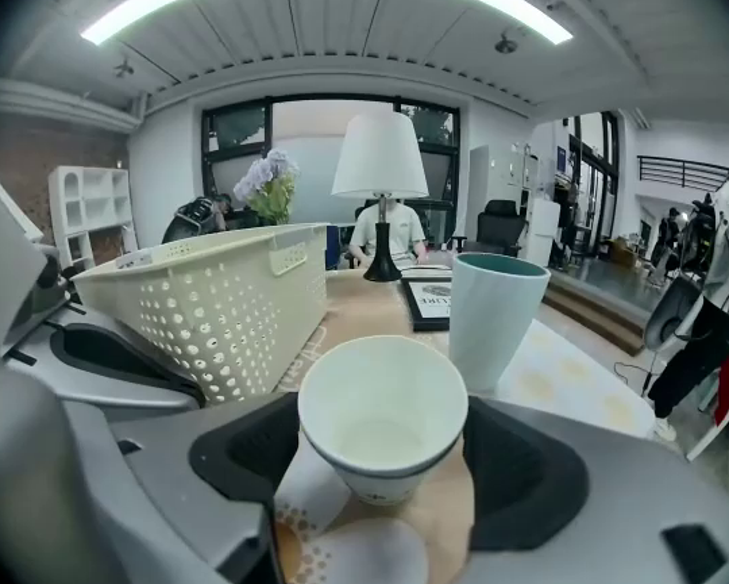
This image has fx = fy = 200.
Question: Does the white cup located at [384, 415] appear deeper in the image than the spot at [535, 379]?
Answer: nope

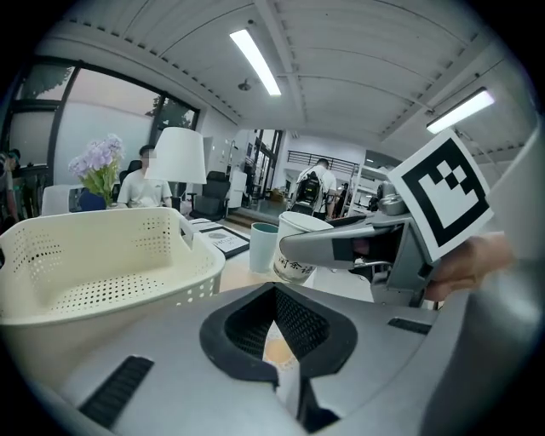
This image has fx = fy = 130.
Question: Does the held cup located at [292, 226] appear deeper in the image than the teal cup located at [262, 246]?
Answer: nope

